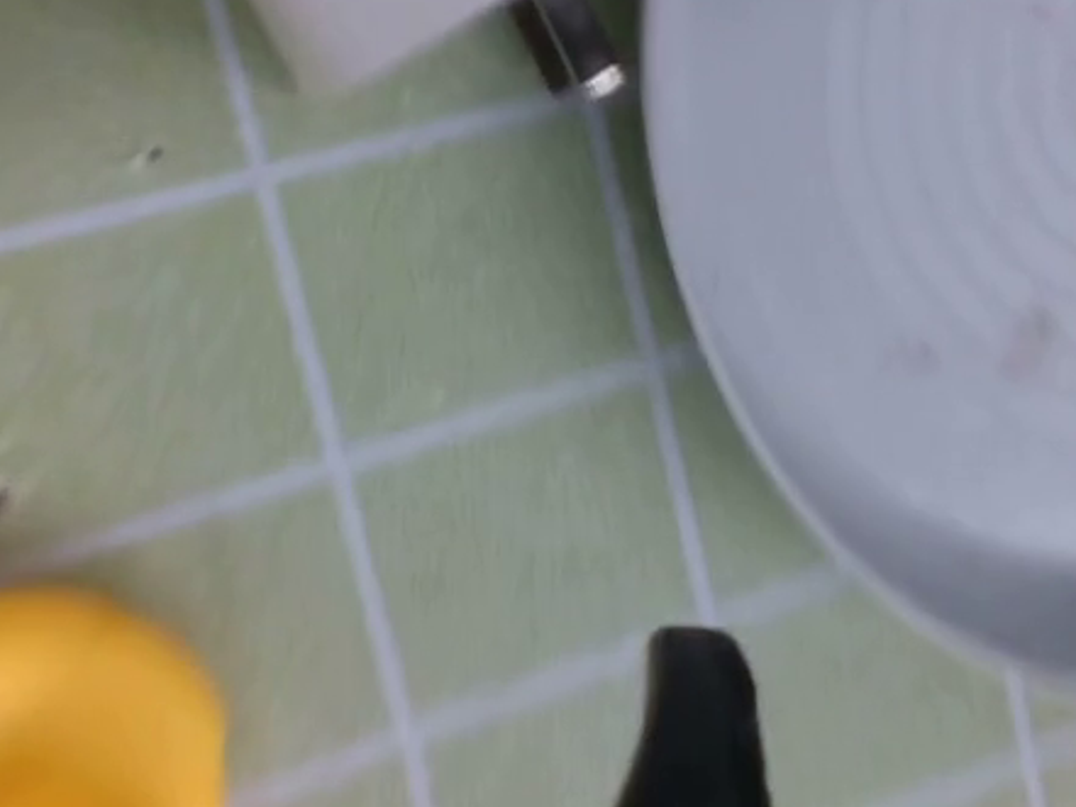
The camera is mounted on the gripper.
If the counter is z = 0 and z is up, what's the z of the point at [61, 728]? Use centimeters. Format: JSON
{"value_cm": 3.3}
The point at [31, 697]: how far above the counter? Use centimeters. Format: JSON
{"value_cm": 3.0}
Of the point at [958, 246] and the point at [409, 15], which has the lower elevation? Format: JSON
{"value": "point at [958, 246]"}
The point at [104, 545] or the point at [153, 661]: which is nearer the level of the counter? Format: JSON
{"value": "point at [104, 545]"}
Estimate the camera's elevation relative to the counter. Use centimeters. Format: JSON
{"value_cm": 20.1}
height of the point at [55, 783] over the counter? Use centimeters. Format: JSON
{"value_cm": 3.8}
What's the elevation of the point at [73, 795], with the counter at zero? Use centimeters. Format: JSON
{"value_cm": 3.8}
